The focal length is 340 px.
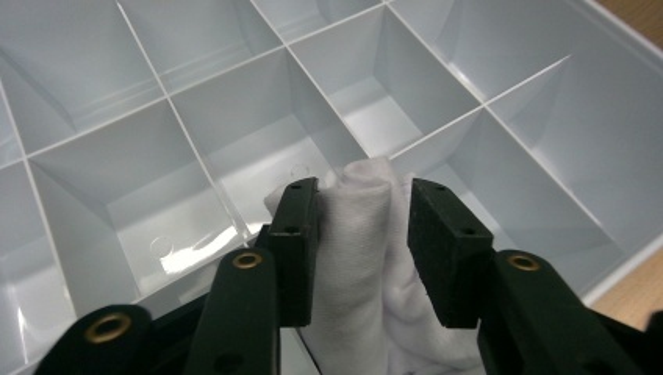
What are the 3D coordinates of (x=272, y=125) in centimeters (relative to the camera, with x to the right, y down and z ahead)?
(-5.0, -5.2, 28.7)

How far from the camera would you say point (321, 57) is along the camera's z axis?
0.264 meters

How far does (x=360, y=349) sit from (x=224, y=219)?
15.5 cm

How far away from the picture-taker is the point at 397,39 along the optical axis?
0.274m

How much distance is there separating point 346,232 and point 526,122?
0.251 metres

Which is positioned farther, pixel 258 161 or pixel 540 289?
pixel 258 161

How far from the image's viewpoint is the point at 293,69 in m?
0.245

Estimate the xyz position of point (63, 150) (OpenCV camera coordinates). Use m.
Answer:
(-0.160, -0.022, 0.200)

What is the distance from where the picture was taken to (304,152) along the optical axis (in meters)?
0.278

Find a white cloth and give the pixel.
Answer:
[360,258]

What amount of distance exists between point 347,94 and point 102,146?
7.73 inches

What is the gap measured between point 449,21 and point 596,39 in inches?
4.91

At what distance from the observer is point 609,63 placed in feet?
0.756

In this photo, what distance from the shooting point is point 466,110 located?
25.0 cm

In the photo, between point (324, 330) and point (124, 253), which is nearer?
point (324, 330)

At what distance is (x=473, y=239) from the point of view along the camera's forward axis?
7.3 centimetres

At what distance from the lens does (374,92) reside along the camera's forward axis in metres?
0.314
